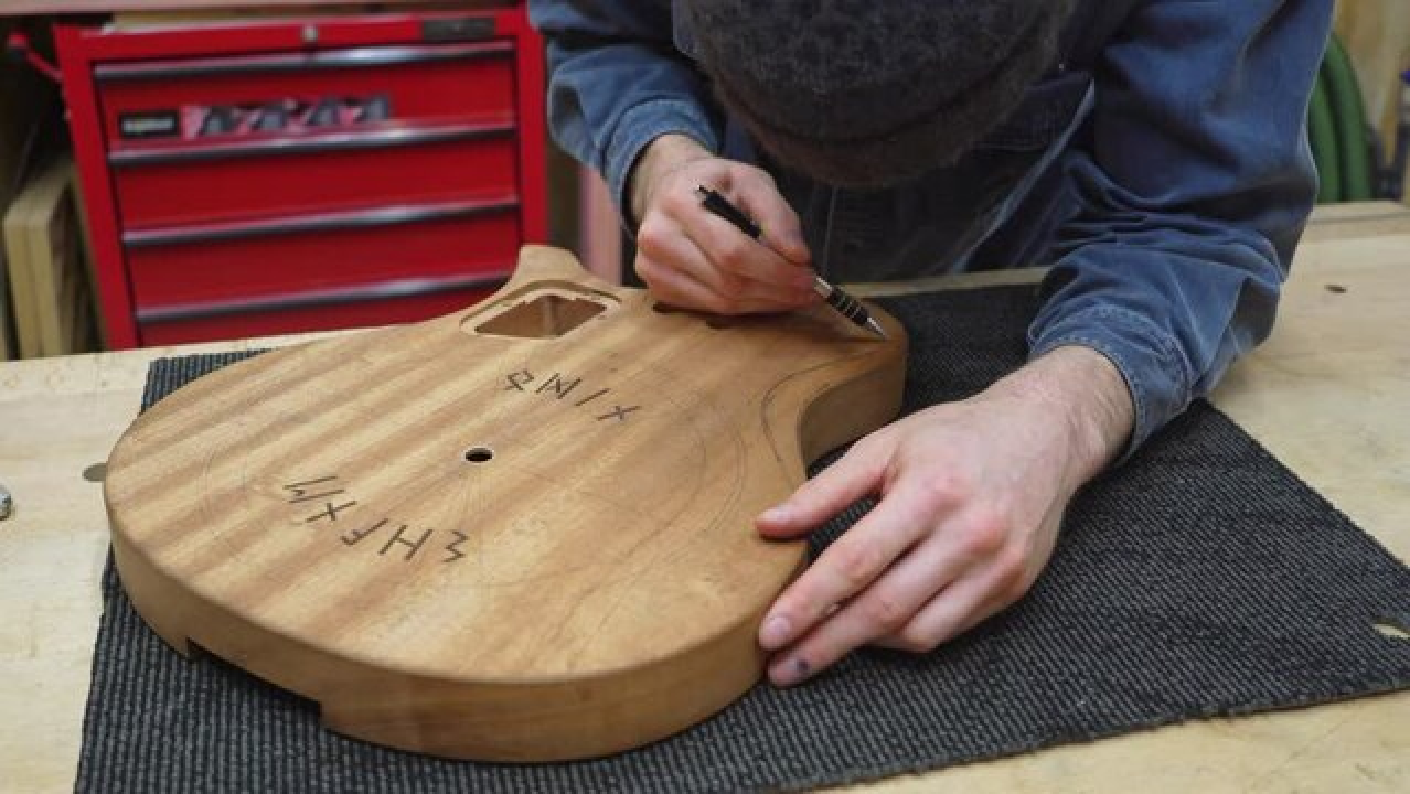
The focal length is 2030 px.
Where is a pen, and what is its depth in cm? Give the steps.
Pixel: (817, 281)
Edges: (696, 186), (885, 336)
Apparent span = sqrt((885 - 696)^2 + (336 - 186)^2) = 241 px
Real span: about 13.8 cm
Distance from the camera = focal length * real span / apparent span = 2030 * 13.8 / 241 = 116.2 cm
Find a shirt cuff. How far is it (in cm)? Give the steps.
Pixel: (1128, 358)
Edges: (1044, 312), (1183, 406)
Apparent span = sqrt((1183 - 1044)^2 + (406 - 312)^2) = 168 px
Real span: about 9.2 cm
Distance from the camera = focal length * real span / apparent span = 2030 * 9.2 / 168 = 111.2 cm
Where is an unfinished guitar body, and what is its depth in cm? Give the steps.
Pixel: (497, 512)
Edges: (120, 572), (894, 413)
Apparent span = sqrt((894 - 120)^2 + (572 - 413)^2) = 790 px
Real span: about 38.3 cm
Distance from the camera = focal length * real span / apparent span = 2030 * 38.3 / 790 = 98.4 cm
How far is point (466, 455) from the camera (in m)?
1.018
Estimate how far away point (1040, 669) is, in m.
0.972
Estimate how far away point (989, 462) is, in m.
1.002
